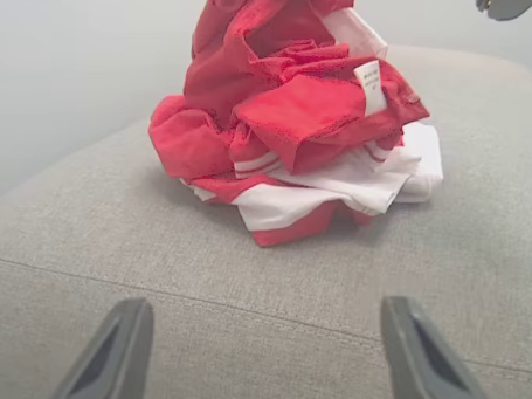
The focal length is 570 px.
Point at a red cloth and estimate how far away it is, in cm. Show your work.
Position in the image: (271, 100)
Edges: (154, 146), (340, 44)
Apparent size = sqrt((340 - 154)^2 + (146 - 44)^2) = 212 px
Physical size: about 15.4 cm
Distance from the camera = focal length * physical size / apparent size = 570 * 15.4 / 212 = 41.4 cm
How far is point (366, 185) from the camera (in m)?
0.385
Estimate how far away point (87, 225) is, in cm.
42.6
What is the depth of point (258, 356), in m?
0.357
